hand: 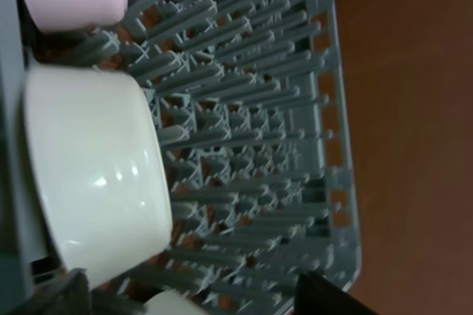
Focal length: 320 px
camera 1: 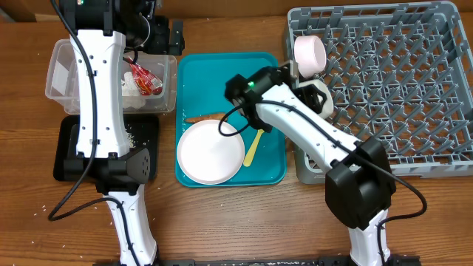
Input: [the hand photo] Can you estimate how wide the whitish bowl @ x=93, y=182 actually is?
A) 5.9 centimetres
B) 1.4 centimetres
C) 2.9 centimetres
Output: A
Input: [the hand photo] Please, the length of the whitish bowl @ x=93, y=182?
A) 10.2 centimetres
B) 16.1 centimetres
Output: A
